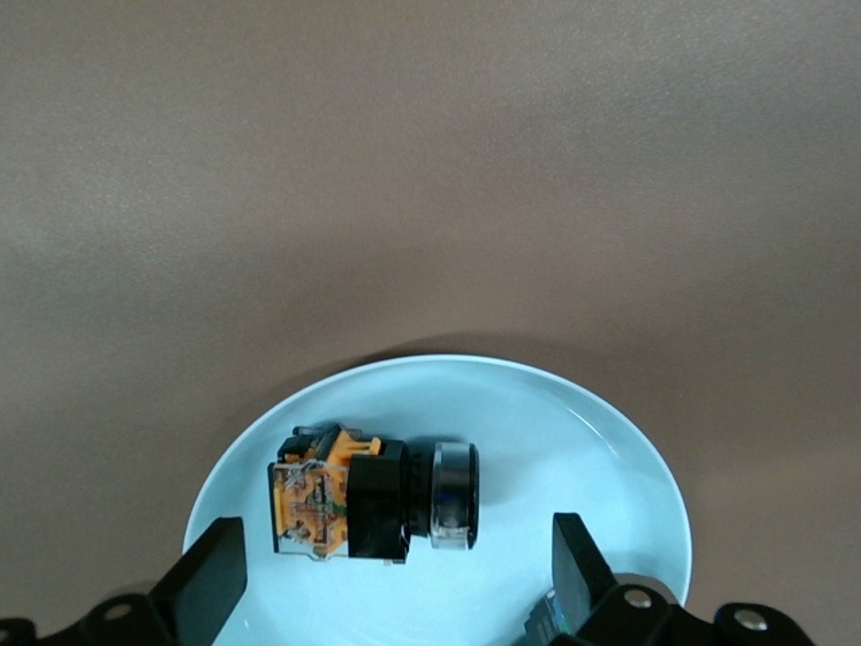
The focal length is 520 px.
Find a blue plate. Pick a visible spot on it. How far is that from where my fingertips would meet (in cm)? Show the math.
Where the fingertips would meet: pixel (401, 525), depth: about 16.4 cm
Blue plate: pixel (557, 450), depth: about 19.1 cm
Ahead = object depth - fingertip depth = 19.1 - 16.4 = 2.7 cm
Right of the fingertips: about 5.5 cm
Down from the fingertips: about -1.8 cm
Total distance = sqrt(ahead^2 + right^2 + down^2) = sqrt(2.7^2 + 5.5^2 + (-1.8)^2) = 6.4 cm
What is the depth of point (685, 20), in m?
0.154
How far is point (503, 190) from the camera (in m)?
0.167
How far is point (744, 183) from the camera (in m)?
0.169
